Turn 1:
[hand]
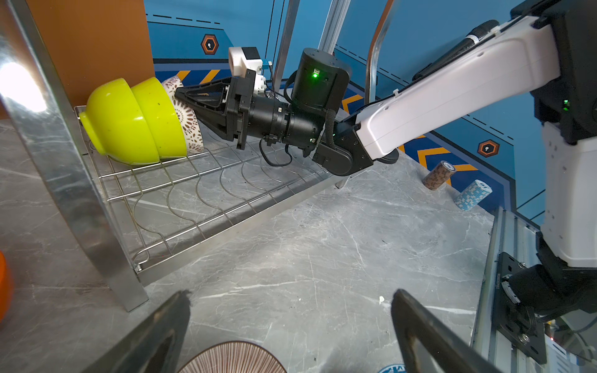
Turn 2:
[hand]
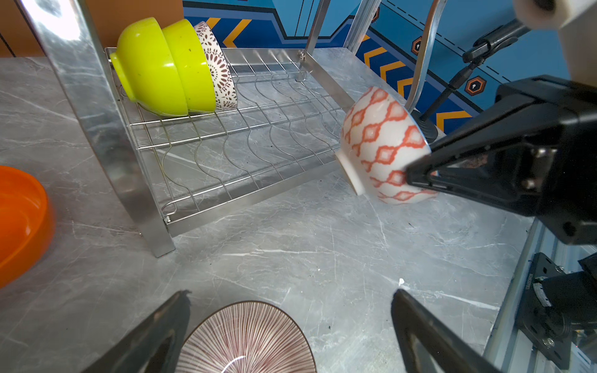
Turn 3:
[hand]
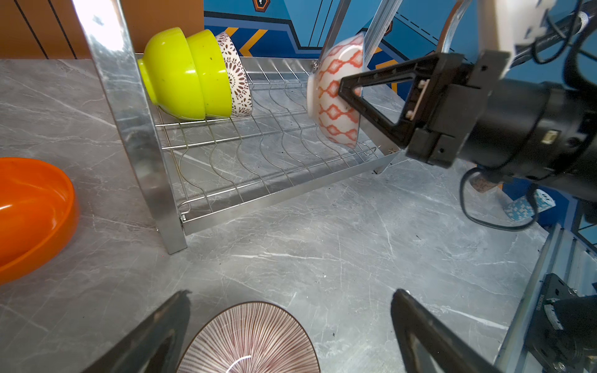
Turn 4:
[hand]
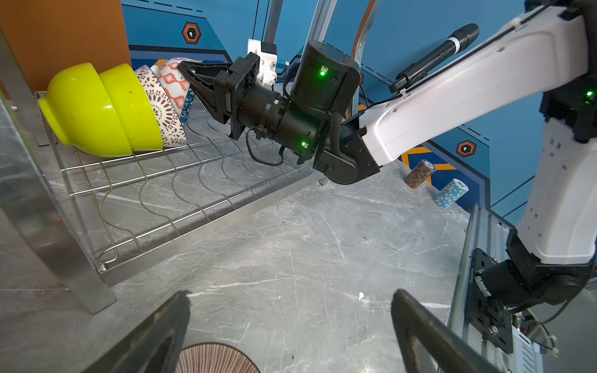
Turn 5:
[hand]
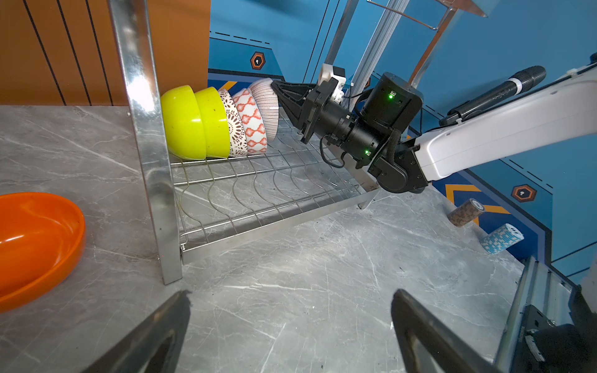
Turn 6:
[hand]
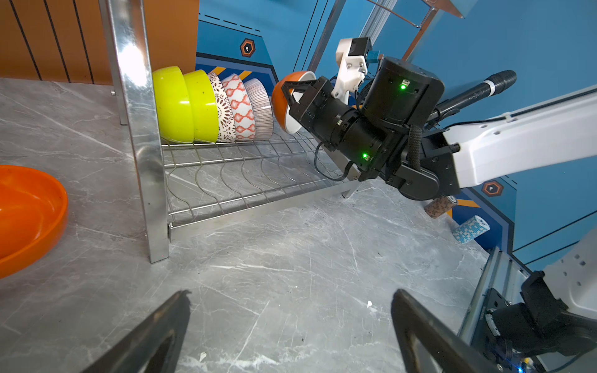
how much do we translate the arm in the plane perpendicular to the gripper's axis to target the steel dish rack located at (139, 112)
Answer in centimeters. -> left by 11.6 / up by 6.1
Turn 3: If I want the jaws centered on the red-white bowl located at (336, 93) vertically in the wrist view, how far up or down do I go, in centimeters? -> up by 6.8
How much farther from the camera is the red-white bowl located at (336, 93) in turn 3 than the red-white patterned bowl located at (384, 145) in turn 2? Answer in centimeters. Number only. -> 4.6
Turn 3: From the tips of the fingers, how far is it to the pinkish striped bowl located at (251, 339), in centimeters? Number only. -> 14.4
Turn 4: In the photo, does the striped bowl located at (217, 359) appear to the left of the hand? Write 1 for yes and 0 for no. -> 1
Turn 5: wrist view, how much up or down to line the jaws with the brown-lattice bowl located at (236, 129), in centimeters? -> up by 1.0
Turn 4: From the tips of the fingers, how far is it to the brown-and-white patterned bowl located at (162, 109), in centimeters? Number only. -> 28.6
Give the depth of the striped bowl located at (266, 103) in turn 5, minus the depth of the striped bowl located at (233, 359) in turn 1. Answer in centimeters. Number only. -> 18.4
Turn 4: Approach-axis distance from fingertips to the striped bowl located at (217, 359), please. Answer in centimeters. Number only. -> 3.5
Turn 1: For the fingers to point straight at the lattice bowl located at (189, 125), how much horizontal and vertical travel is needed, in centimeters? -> left by 14.5 / up by 2.2
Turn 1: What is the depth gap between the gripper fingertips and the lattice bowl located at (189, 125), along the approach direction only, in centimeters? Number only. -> 23.6
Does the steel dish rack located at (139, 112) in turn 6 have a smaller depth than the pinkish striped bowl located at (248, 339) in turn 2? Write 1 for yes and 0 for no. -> 1
